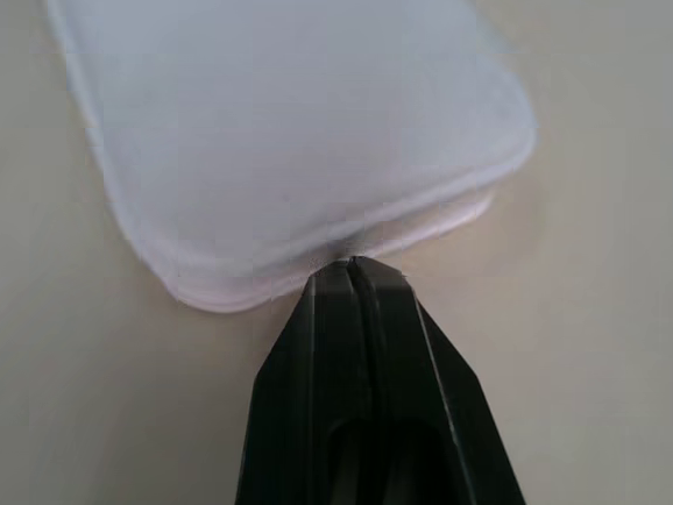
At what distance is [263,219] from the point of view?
8.8cm

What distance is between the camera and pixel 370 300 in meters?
0.070

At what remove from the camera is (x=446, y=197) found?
0.096m

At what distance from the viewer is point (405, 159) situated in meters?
0.095

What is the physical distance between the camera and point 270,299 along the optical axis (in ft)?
0.312

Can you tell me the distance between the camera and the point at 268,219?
0.290 feet

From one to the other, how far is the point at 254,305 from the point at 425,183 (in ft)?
0.141

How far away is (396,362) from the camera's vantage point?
61mm

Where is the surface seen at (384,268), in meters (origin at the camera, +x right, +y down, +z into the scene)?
(0.008, 0.003, 0.079)

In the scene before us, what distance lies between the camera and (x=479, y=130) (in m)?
0.101

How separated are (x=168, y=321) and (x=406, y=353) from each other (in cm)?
5.5

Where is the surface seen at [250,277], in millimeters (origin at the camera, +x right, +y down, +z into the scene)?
(-16, 5, 87)

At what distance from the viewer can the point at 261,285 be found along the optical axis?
0.298 ft

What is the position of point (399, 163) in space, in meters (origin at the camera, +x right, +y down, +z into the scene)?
(0.013, -0.018, 0.094)

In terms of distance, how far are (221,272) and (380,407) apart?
0.140 feet

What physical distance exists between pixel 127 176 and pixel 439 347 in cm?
7.0
